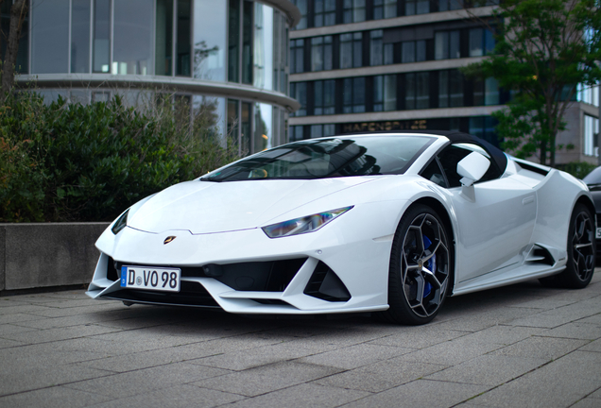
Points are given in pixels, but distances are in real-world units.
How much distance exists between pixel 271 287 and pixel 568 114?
3971cm

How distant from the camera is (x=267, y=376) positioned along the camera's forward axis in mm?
2844

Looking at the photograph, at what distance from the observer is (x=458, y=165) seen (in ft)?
15.0

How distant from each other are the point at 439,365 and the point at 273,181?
5.77 ft

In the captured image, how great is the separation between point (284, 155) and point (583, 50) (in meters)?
19.8

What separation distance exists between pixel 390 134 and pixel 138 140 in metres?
3.35

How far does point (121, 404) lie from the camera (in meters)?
2.42

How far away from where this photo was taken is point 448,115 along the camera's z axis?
135ft

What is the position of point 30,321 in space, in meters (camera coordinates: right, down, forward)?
(-1.71, 0.75, 4.17)

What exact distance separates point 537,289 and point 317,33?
4225cm

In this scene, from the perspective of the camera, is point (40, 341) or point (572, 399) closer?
point (572, 399)

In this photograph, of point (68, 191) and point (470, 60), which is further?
point (470, 60)

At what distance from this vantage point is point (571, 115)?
3931 centimetres

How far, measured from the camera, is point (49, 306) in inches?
190

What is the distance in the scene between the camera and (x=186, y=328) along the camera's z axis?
395 cm

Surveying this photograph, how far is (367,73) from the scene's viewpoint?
44469 millimetres

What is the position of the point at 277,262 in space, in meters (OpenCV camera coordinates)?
(-0.13, 0.32, 3.59)

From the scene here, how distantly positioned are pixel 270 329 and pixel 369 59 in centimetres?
4217

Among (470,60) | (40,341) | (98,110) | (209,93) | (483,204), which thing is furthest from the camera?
(470,60)

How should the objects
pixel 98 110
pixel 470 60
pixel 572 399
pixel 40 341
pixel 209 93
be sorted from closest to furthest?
pixel 572 399 < pixel 40 341 < pixel 98 110 < pixel 209 93 < pixel 470 60

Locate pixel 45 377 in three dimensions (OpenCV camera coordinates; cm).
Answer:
(-108, 74, 279)

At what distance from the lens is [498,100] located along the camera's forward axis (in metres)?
40.0

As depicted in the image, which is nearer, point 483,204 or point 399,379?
point 399,379
